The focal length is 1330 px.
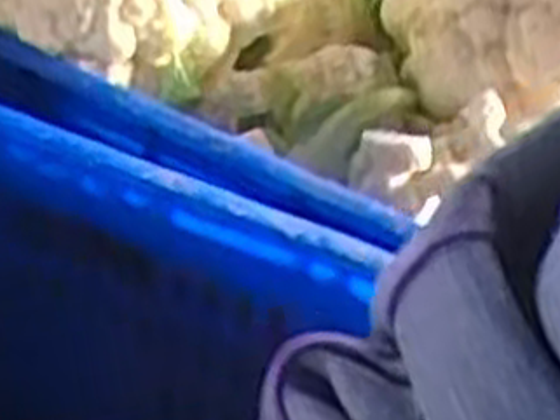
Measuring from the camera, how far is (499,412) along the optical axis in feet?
0.896

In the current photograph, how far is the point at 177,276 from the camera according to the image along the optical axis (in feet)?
2.055

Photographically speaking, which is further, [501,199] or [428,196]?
[428,196]

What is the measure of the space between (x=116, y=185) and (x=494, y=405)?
0.352m

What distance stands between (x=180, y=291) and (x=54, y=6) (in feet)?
0.514

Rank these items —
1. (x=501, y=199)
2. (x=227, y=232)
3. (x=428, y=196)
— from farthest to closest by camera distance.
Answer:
(x=428, y=196) > (x=227, y=232) > (x=501, y=199)

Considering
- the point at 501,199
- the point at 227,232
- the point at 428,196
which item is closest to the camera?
the point at 501,199

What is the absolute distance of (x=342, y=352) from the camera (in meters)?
0.324

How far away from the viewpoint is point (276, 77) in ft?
2.418

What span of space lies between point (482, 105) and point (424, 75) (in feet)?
0.172

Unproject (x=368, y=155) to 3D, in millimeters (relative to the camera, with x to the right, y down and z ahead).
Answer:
(44, -27, 671)

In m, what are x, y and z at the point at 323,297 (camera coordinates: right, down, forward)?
(0.019, 0.039, 0.596)

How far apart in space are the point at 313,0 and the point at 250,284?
256mm

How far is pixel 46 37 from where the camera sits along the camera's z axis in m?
0.665

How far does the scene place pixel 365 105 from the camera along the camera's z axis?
712 mm

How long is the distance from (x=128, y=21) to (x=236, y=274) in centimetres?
15.1

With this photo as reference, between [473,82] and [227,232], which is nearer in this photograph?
[227,232]

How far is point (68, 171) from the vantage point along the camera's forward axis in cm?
61.3

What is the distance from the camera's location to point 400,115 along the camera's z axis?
719mm

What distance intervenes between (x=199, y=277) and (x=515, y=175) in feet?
1.088

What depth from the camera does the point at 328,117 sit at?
2.330 feet

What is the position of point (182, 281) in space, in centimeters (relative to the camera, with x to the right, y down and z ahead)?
(-4.6, 3.4, 62.8)

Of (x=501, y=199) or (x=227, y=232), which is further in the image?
(x=227, y=232)
